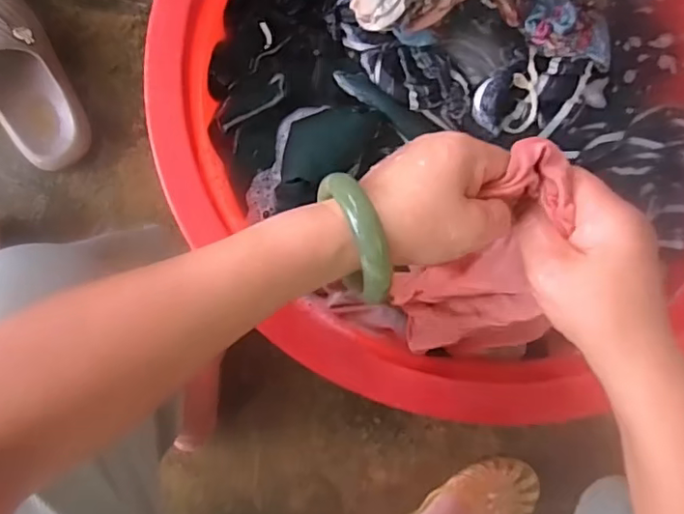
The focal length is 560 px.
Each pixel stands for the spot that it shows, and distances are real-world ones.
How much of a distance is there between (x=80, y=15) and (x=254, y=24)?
262 mm

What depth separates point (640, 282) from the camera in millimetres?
295

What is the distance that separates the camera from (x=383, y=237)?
0.898ft

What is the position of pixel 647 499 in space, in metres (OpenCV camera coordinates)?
(0.145, 0.116, 0.302)

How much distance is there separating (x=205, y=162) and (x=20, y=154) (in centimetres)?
26.7

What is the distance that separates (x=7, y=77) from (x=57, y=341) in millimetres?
555

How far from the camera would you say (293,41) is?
0.617 metres

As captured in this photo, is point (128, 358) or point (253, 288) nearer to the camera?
point (128, 358)

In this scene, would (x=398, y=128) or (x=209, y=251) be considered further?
(x=398, y=128)

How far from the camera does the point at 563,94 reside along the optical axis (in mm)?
645

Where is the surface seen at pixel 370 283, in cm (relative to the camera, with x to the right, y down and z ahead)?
(1.2, 1.2, 28.1)

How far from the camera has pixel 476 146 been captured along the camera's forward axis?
294 millimetres

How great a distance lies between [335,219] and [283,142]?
0.349 meters

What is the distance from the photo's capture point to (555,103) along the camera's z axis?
64.3 centimetres

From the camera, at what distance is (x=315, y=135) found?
23.41 inches

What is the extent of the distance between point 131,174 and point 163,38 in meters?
0.204

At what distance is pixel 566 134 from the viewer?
649 mm

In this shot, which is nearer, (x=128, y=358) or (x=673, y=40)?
(x=128, y=358)

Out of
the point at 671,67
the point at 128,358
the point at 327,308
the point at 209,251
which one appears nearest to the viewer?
the point at 128,358

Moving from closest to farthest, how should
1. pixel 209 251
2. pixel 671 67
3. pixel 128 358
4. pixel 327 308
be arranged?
pixel 128 358, pixel 209 251, pixel 327 308, pixel 671 67

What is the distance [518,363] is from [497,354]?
0.073 feet

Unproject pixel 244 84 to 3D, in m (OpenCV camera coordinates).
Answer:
(-0.112, -0.194, 0.608)

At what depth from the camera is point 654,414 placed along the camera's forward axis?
0.965 feet
